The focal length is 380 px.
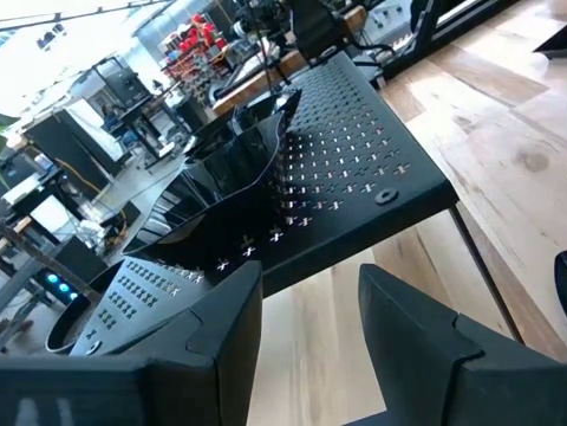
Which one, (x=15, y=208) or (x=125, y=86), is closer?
(x=15, y=208)

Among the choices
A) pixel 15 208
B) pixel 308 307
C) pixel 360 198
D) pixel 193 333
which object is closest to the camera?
pixel 193 333

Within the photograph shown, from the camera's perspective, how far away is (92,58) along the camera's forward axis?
4.552 m

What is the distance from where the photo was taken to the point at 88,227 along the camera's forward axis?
4710mm

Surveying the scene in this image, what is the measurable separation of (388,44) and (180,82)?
4.515 metres

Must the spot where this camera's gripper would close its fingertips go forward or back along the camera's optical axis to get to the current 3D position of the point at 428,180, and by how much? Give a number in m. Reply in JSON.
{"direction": "forward", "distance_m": 0.043}

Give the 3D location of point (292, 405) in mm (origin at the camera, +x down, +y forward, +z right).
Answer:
(143, 283, 7)

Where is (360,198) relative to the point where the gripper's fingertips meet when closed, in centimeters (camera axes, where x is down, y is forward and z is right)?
(-2.7, 6.3, 2.5)

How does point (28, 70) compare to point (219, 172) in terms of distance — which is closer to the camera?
point (219, 172)

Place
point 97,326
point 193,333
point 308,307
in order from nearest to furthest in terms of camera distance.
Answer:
point 193,333
point 97,326
point 308,307

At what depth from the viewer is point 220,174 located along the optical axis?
0.254 meters

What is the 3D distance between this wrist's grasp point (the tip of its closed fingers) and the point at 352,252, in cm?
5.6

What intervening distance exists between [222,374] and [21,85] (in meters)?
5.493

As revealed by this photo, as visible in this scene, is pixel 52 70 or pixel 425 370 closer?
pixel 425 370

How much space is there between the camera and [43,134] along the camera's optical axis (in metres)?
4.596

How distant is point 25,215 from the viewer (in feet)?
13.200

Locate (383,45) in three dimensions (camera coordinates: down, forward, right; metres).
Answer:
(-0.317, 0.724, 0.189)

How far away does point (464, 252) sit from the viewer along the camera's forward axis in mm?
300

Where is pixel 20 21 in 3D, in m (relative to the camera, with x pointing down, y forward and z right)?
(-2.069, 4.110, -2.852)

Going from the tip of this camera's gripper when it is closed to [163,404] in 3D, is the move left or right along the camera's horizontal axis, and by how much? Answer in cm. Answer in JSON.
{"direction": "left", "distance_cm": 2.2}

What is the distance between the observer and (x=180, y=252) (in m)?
0.198

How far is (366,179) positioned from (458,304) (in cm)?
14.5

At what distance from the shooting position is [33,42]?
4.291m

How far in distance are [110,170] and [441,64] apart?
16.273 feet

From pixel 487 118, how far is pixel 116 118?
5.096 metres

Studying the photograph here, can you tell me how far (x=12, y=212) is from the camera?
3.932m

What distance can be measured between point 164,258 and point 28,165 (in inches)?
213.50
